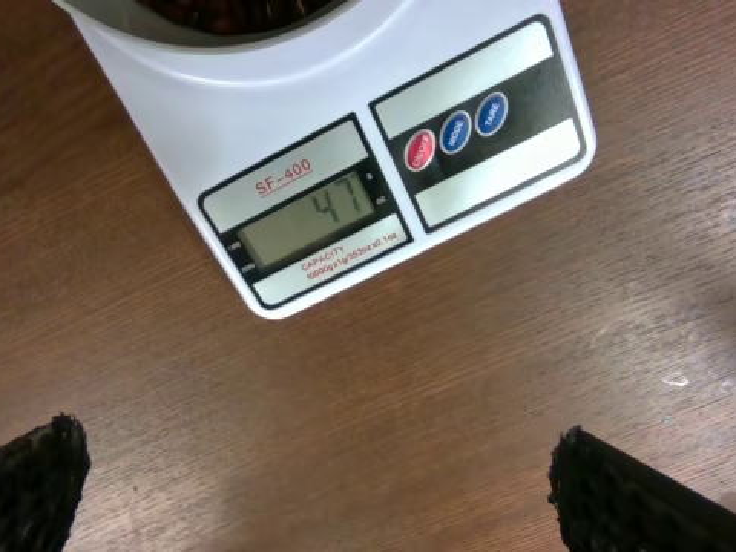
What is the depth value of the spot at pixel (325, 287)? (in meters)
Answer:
0.206 meters.
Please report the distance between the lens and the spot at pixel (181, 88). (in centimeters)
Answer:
17.3 centimeters.
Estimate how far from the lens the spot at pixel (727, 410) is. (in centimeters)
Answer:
25.1 centimeters.
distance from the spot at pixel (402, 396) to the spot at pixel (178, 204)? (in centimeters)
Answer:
13.5 centimeters.
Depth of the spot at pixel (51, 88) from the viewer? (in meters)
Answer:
0.192 meters.
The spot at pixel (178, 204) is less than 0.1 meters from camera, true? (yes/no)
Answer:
No.
